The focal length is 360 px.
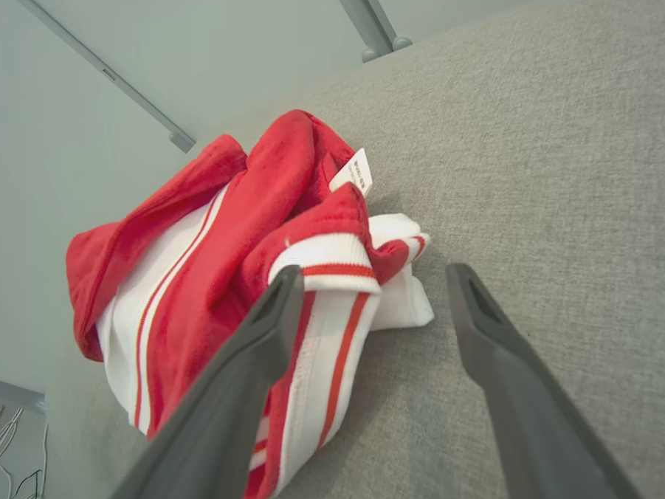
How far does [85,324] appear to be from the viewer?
0.210 meters

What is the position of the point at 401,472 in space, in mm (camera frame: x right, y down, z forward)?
(23, 74, 119)

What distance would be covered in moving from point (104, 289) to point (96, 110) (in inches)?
45.08

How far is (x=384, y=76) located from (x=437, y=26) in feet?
1.191

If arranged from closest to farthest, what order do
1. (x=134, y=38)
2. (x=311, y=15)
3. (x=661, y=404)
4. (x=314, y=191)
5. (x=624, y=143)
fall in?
(x=661, y=404), (x=624, y=143), (x=314, y=191), (x=311, y=15), (x=134, y=38)

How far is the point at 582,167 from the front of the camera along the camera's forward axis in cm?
13.3

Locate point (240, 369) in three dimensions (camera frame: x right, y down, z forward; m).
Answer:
(-0.018, 0.024, 0.075)

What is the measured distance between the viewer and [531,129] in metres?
0.160

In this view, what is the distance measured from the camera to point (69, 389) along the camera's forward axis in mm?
351

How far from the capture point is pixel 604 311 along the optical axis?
103 mm

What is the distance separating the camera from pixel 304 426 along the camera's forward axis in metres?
0.123

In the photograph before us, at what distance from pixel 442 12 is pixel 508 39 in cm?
39.5

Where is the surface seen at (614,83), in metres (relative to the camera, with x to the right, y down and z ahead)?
(0.124, -0.074, 0.148)

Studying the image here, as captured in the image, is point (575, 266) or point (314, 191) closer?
point (575, 266)

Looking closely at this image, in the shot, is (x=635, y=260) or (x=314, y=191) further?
(x=314, y=191)

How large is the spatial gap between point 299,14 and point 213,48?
0.897 ft

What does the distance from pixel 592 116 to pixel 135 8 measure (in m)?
1.001

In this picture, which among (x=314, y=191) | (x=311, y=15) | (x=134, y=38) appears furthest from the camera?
(x=134, y=38)

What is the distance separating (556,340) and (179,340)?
14.0 cm

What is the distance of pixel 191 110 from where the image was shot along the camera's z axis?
3.651ft

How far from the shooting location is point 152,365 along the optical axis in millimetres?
167

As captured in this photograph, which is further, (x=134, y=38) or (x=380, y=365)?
(x=134, y=38)

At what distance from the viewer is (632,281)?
0.103m
